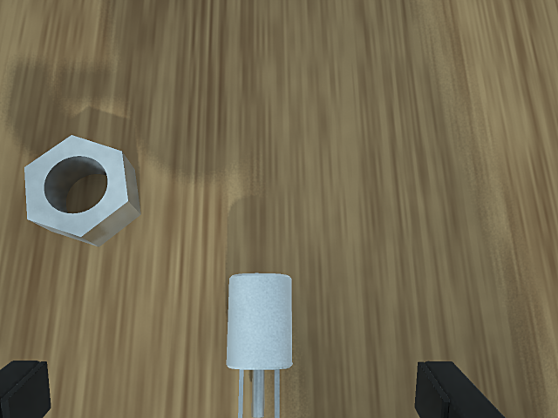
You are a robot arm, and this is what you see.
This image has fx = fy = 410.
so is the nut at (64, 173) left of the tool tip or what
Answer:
Yep
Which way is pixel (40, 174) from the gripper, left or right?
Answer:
left
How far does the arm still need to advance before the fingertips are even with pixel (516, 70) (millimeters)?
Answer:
127
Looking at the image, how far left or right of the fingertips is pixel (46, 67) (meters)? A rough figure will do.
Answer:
0.10 to the left
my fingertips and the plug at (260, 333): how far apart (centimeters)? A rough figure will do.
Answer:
3
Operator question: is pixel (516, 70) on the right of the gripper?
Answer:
Yep
